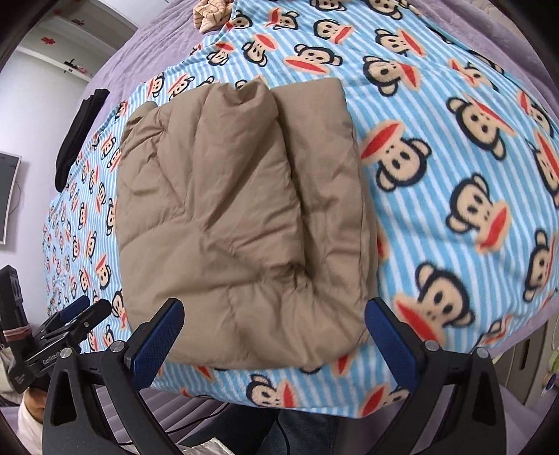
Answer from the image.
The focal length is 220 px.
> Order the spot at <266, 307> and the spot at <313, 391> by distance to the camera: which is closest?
spot at <266, 307>
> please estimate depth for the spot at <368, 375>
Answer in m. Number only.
0.170
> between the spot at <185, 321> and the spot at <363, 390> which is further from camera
spot at <363, 390>
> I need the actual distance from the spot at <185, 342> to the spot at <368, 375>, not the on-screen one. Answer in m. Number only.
0.176
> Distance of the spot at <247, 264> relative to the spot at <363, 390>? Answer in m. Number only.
0.184
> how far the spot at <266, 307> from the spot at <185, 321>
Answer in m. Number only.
0.064
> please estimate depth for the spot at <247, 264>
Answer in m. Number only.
0.156
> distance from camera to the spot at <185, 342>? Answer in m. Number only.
0.146
